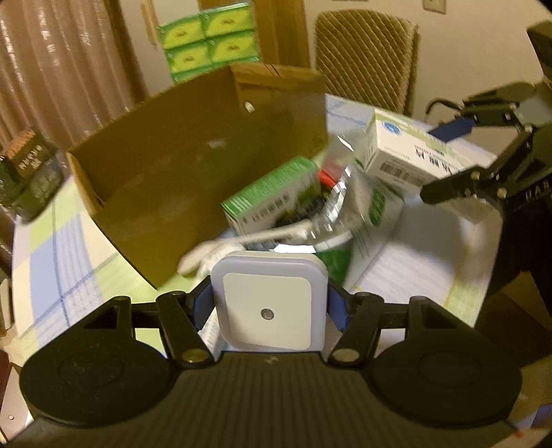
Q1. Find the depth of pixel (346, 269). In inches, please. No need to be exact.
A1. Measured from the camera, pixel (346, 269) is 8 inches away.

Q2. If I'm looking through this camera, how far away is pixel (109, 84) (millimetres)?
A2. The range from the camera to pixel (109, 84) is 1029 millimetres.

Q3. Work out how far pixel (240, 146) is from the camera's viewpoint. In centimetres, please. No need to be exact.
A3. From the viewpoint of this photo, pixel (240, 146) is 25 centimetres away.

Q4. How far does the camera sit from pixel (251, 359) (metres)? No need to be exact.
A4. Pixel (251, 359) appears at a camera distance of 0.06 metres.

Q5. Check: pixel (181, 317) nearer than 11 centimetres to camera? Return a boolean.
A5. true

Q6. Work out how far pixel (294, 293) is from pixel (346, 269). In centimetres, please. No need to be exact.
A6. distance from pixel (294, 293) to pixel (346, 269) is roughly 11 centimetres

